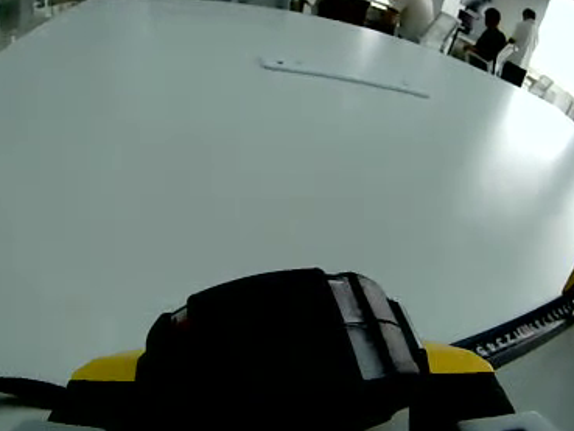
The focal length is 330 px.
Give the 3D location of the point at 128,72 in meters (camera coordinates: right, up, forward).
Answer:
(-0.179, 0.155, 0.312)

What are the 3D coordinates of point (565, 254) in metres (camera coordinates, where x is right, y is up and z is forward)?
(0.270, -0.045, 0.235)

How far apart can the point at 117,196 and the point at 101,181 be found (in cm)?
2.0

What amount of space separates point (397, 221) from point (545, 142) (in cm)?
47.4

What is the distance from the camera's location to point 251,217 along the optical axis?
0.661 ft

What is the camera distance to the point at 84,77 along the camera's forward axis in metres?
0.290

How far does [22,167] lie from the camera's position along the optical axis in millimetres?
186

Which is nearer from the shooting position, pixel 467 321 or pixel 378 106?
pixel 467 321

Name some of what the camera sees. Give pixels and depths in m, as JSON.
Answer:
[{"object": "blade", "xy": [517, 333], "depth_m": 0.167}]

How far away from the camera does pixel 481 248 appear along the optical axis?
22.0cm

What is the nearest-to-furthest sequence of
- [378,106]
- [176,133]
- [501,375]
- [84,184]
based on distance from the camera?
[501,375] → [84,184] → [176,133] → [378,106]

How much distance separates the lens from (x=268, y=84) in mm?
340

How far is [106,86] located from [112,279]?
0.754ft

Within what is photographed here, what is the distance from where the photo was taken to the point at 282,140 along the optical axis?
0.873 ft

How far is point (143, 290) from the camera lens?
152 millimetres

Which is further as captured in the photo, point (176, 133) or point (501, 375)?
point (176, 133)

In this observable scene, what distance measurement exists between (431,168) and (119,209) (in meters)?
0.260

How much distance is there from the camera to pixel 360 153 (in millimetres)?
276
